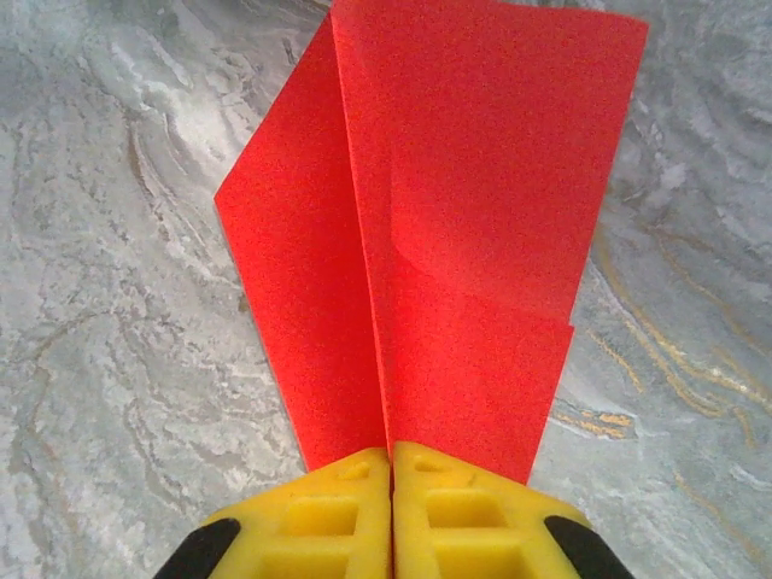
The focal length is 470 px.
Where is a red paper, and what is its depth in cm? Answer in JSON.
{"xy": [408, 205], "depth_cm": 12.4}
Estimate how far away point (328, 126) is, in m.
0.135
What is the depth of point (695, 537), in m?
0.098
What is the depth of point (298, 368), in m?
0.111
